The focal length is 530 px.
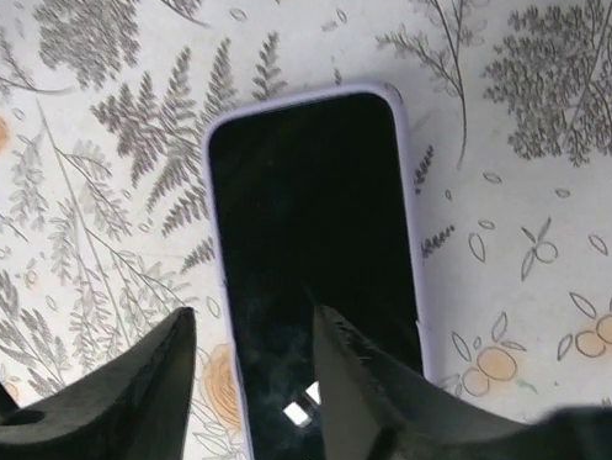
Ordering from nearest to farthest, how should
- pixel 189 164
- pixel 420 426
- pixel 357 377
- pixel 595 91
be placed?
pixel 420 426 < pixel 357 377 < pixel 595 91 < pixel 189 164

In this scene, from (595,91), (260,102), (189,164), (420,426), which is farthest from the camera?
(189,164)

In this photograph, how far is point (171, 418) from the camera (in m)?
0.118

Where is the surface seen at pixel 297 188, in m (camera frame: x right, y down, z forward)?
(-0.004, -0.015, 0.192)

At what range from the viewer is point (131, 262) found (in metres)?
0.231

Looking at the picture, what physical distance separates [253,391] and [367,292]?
0.199ft

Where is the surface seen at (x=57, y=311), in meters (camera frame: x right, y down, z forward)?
(-0.121, 0.039, 0.247)

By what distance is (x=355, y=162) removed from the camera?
0.185m

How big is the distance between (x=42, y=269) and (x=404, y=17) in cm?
19.5

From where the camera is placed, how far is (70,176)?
23.7 cm

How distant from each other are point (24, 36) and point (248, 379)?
185mm

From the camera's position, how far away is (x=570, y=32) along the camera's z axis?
17.2cm

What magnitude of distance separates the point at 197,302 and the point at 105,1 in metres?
0.133

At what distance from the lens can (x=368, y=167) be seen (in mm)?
184

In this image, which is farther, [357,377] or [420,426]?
[357,377]

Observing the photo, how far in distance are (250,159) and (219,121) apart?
0.062 ft

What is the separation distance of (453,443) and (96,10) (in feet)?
0.759

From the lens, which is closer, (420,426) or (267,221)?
(420,426)

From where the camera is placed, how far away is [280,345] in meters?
0.200

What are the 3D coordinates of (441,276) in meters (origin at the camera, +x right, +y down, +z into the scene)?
(0.047, 0.017, 0.191)

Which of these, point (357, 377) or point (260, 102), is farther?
point (260, 102)

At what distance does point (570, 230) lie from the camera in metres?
0.177

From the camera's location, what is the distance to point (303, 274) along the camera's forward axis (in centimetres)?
19.5
